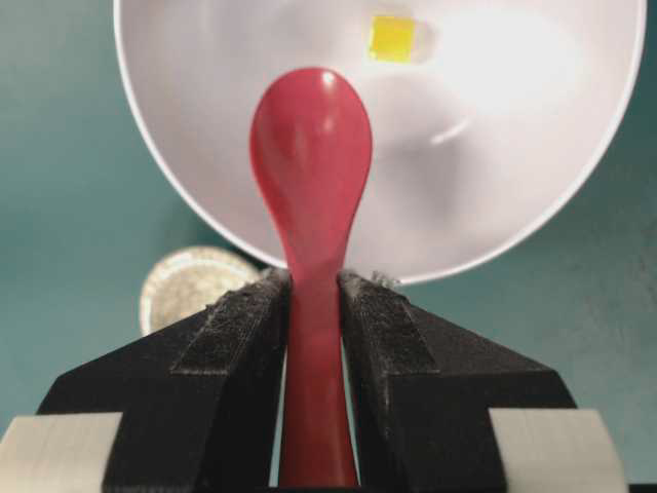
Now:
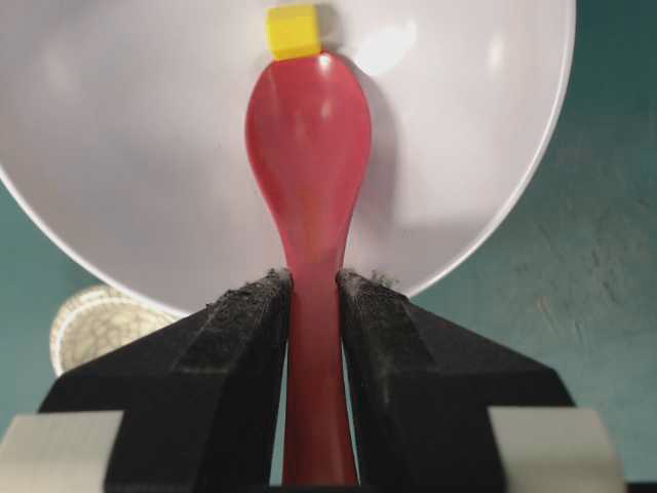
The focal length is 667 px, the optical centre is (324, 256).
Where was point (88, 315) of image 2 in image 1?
[179, 276]
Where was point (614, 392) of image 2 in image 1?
[649, 396]
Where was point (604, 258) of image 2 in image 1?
[649, 264]
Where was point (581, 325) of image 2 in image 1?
[623, 326]
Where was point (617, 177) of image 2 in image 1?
out of view
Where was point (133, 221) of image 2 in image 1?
[242, 183]
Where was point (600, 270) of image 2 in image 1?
[644, 275]
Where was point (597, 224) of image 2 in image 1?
[645, 231]
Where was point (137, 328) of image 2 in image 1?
[217, 293]
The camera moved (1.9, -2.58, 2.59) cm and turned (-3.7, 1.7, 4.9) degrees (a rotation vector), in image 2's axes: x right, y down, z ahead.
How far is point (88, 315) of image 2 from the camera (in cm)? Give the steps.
In image 1: (179, 276)
Lens distortion: small
With the camera's turn undone = (179, 276) rotated by (3.7, -1.7, -4.9) degrees = (159, 246)
Disparity in x = 159 − 88 = 71 px
Pixels from centre = 159 − 324 = -165 px
Depth = (focal length × move right − pixels from centre × move ahead) ÷ disparity = (667 × 1.9 − (-165) × 2.59) ÷ 71 = (1267.3 − (-427.35)) ÷ 71 = 1694.65 ÷ 71 = 23.9 cm
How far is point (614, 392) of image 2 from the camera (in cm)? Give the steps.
In image 1: (649, 396)
Lens distortion: small
With the camera's turn undone = (649, 396) rotated by (3.7, -1.7, -4.9) degrees = (630, 323)
Disparity in y = 323 − 392 = -69 px
Pixels from centre = 323 − 256 = 67 px
Depth = (focal length × move down − pixels from centre × move ahead) ÷ disparity = (667 × (-2.58) − 67 × 2.59) ÷ (-69) = (-1720.86 − 173.53) ÷ (-69) = -1894.39 ÷ (-69) = 27.5 cm
